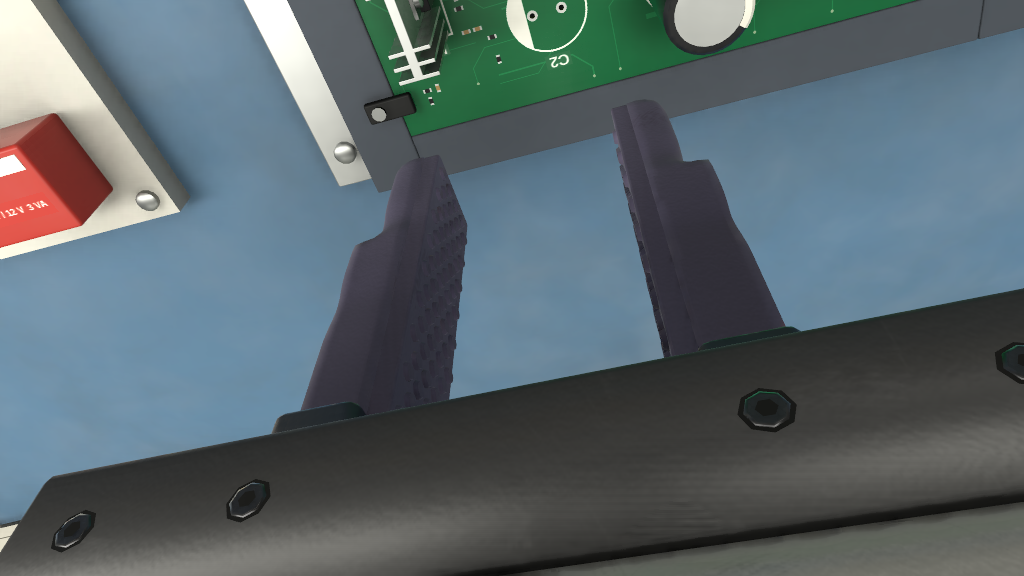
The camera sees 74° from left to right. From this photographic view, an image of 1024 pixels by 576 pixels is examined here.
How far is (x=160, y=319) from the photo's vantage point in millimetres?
342

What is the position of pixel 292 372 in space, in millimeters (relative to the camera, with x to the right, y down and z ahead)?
(-119, 46, 366)

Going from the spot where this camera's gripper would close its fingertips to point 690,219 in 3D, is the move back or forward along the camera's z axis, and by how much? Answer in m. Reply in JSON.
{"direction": "back", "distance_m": 0.048}

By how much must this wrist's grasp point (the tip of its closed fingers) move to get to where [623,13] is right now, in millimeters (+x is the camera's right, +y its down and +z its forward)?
(32, -66, 76)

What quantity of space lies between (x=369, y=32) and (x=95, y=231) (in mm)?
159

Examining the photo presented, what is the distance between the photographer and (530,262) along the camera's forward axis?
1.048 ft

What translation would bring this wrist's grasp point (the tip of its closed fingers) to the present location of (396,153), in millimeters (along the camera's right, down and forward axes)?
(-49, -25, 109)

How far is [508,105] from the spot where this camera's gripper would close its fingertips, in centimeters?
10.5

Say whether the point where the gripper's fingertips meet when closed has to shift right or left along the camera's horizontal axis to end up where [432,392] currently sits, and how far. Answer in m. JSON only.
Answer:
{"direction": "left", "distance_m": 0.018}

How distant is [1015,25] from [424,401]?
0.247 metres

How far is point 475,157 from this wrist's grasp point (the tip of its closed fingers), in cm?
11.4

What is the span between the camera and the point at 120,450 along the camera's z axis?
40.9cm

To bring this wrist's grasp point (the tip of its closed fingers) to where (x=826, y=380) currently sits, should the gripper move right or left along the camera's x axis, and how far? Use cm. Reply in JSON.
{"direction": "right", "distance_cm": 2.2}

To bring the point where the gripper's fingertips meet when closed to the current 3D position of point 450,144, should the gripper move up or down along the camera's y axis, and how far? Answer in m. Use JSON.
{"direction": "up", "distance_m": 0.028}

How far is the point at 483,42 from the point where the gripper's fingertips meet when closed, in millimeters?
101

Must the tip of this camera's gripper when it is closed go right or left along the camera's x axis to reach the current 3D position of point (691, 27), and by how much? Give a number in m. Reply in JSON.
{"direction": "right", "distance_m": 0.045}

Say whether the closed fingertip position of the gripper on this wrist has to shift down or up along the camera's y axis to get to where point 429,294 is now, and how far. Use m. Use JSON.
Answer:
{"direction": "down", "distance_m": 0.027}

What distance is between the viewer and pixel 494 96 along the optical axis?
244 millimetres

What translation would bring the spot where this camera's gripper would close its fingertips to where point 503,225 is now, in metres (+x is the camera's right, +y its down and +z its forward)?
(-0.009, -0.002, 0.156)

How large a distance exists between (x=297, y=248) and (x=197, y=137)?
0.209 ft
